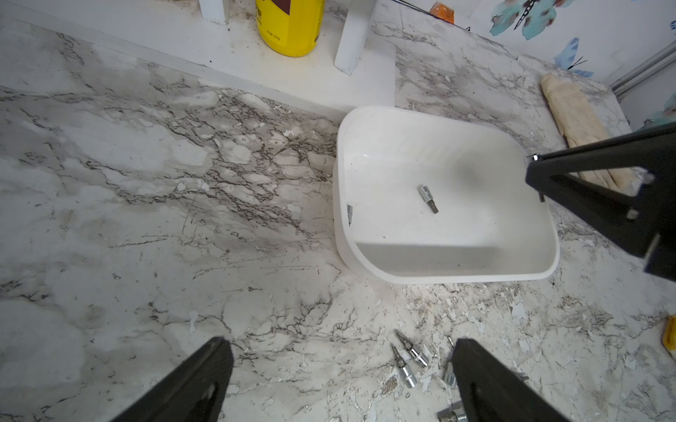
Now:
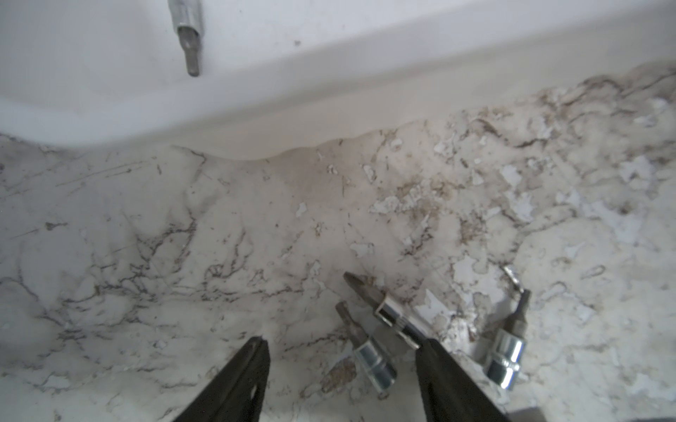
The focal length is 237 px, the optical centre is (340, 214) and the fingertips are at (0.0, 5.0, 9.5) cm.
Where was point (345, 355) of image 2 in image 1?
[392, 374]
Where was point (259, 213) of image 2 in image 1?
[361, 301]
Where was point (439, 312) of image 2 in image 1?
[428, 355]
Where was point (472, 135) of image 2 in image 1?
[437, 284]
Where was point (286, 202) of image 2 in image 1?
[373, 298]
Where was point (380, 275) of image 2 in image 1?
[407, 335]
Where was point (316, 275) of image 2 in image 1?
[383, 333]
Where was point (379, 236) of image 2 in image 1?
[407, 319]
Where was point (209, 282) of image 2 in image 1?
[335, 331]
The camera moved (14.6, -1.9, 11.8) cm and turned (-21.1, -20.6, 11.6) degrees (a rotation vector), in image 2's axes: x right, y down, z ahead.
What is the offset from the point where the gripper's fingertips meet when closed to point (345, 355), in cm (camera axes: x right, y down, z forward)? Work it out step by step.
Match in image 1: (392, 374)
Lens distortion: small
Corrected for the turn = (392, 374) rotated by (21.1, 20.6, -11.6) degrees = (501, 262)
Disparity in x = 501 − 345 = 156 px
Pixels from centre = 501 − 340 = 161 px
Depth = (focal length × move right − pixels from centre × move ahead) ÷ disparity = (237 × 14.6 − 161 × 11.8) ÷ 156 = (3460.2 − 1899.8) ÷ 156 = 1560.4 ÷ 156 = 10.0 cm
Right of the camera ≈ 0.2 cm
Down from the camera ≈ 5.6 cm
Offset = (right, down, depth) − fingertips = (0.2, 5.6, 10.0) − (0.0, 5.0, 9.5) = (0.2, 0.6, 0.5) cm
Between the fingers? yes
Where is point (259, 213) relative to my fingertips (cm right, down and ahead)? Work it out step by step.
Match in image 1: (361, 301)
Lens distortion: small
Corrected for the turn = (361, 301) rotated by (21.1, 20.6, -11.6) degrees = (460, 199)
Disparity in x = 460 − 259 = 201 px
Pixels from centre = 460 − 340 = 120 px
Depth = (focal length × move right − pixels from centre × move ahead) ÷ disparity = (237 × 14.6 − 120 × 11.8) ÷ 201 = (3460.2 − 1416) ÷ 201 = 2044.2 ÷ 201 = 10.2 cm
Right of the camera = (x − centre x) × depth ÷ focal length = (259 − 340) × 10.2 ÷ 237 = -3.5 cm
Down from the camera = (y − centre y) × depth ÷ focal length = (213 − 214) × 10.2 ÷ 237 = 0.0 cm
Offset = (right, down, depth) − fingertips = (-3.5, 0.0, 10.2) − (0.0, 5.0, 9.5) = (-3.5, -5.0, 0.7) cm
Between the fingers? no
